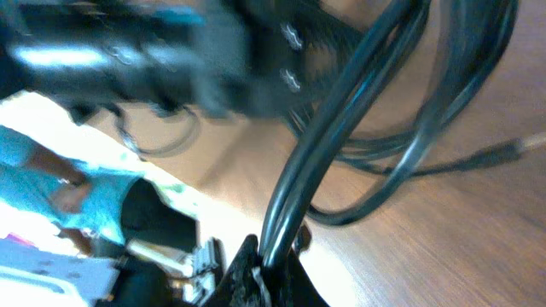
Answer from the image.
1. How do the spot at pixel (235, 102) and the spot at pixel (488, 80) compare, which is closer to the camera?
The spot at pixel (235, 102)
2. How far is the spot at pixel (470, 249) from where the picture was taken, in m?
0.224 meters
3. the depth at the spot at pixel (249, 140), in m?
0.768 meters
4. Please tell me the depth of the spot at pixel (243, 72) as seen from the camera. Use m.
0.131 meters
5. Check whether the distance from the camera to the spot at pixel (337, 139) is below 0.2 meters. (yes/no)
Yes
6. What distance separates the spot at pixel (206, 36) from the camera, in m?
0.123 meters
